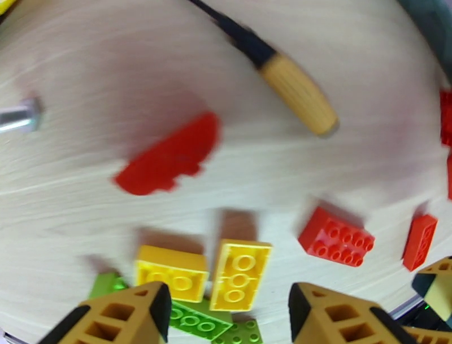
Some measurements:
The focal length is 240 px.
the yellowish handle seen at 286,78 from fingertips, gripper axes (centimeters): right: 3.0; up: 7.7; forward: 7.3
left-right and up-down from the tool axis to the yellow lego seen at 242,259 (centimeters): right: 0.8; down: 3.5
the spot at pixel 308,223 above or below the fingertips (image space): above
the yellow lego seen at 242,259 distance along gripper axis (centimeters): 5.2
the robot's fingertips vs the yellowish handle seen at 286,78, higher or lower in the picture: lower
